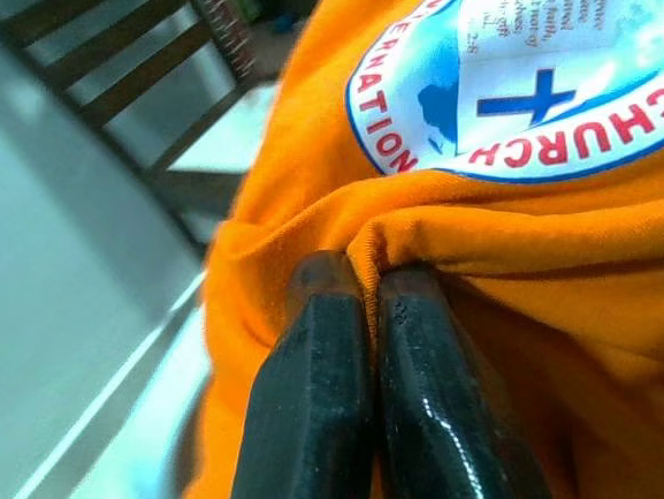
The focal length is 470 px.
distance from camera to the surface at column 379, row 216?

Roughly 3.4 in.

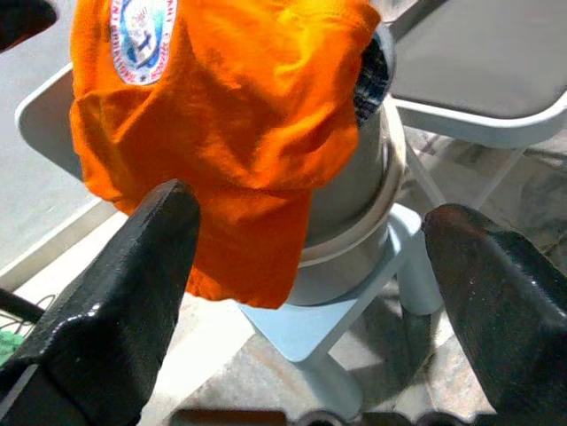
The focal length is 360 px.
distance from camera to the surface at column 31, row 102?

Roughly 17.5 in.

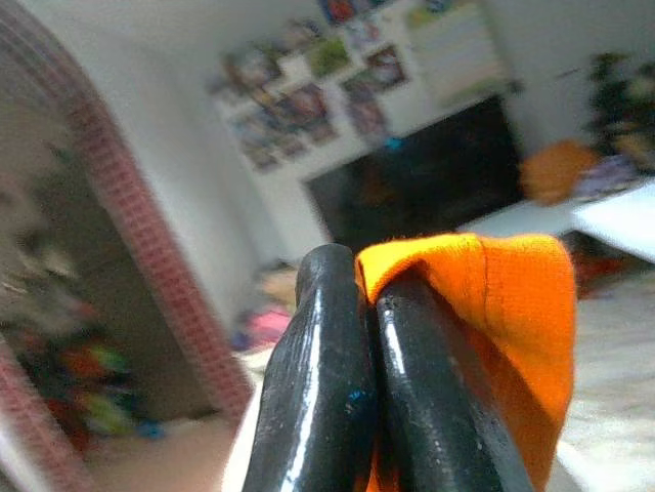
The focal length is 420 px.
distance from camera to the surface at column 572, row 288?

Roughly 3.2 in.

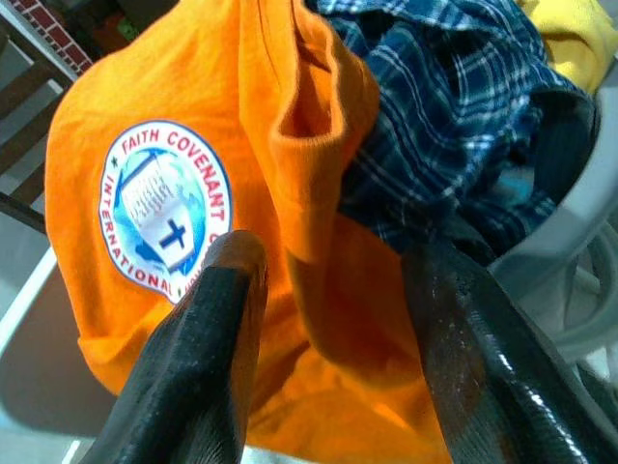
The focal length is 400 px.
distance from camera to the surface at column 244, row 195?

Roughly 6.4 in.

